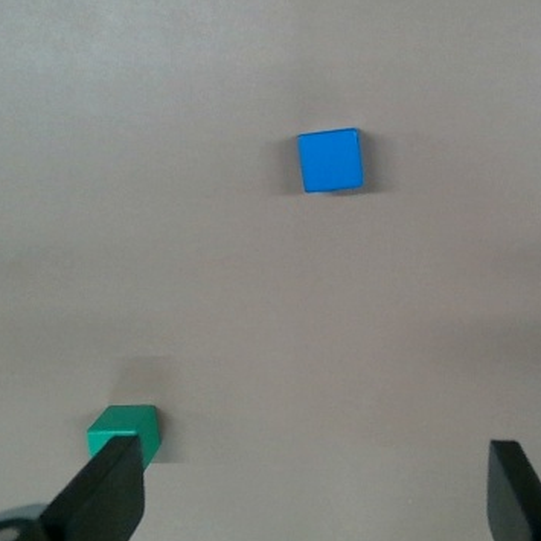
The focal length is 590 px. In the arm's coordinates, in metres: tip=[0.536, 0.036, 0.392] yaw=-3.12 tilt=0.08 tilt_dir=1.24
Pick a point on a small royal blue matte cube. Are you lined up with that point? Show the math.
Small royal blue matte cube: pixel (331, 160)
Where the gripper would land: (355, 225)
Offset right in the image ~ -0.019 m
Offset up in the image ~ 0.062 m
Image right, in the arm's axes = (cos(yaw), sin(yaw)) = (cos(-3.12), sin(-3.12)) = (-1.000, -0.022)
Image up, in the arm's axes = (-sin(yaw), cos(yaw)) = (0.022, -1.000)
Move = offset right * image right + offset up * image up = -0.019 * (-1.000, -0.022) + 0.062 * (0.022, -1.000) = (0.020, -0.062) m
Target = tip + move = (0.536, 0.036) + (0.020, -0.062) = (0.556, -0.026) m
Distance to move = sqrt(0.020**2 + (-0.062)**2) = 0.065 m
Lined up (within 0.02 m)? 0.065 >= 0.02, so no
